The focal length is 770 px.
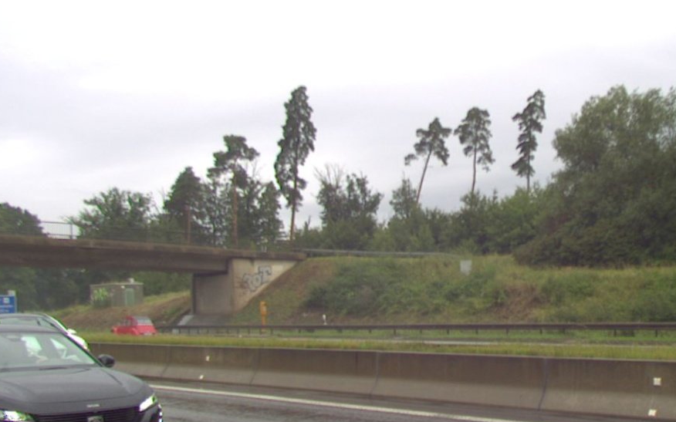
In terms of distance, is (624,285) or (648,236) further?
(648,236)

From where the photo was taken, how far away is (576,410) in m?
10.3

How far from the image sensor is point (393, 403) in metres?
12.8

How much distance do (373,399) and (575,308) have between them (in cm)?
2916

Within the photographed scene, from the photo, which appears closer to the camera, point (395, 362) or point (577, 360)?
point (577, 360)

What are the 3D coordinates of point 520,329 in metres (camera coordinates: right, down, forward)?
(9.08, 5.69, 37.10)

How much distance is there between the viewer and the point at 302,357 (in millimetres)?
14999

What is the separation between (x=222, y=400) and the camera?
16557 mm

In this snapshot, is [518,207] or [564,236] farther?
[518,207]

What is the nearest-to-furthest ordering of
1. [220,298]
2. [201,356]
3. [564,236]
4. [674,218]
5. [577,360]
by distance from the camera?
[577,360] → [201,356] → [674,218] → [564,236] → [220,298]

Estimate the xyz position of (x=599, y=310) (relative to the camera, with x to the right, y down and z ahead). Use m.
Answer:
(13.52, 4.94, 38.30)

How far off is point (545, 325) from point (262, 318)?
71.0ft

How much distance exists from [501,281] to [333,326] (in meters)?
12.0

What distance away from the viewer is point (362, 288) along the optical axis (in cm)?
5357

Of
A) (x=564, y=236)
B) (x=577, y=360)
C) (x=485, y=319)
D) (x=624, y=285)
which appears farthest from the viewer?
(x=564, y=236)

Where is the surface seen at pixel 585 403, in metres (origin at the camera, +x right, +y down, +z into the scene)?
(3.47, 2.61, 10.30)

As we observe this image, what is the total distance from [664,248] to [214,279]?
3442 cm

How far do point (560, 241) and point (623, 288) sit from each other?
1293 centimetres

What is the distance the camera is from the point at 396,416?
10854 mm

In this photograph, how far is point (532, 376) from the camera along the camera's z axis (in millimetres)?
11085

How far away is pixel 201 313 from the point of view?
6344 centimetres

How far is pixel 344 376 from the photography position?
1402 centimetres

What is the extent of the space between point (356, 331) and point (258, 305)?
1572 centimetres
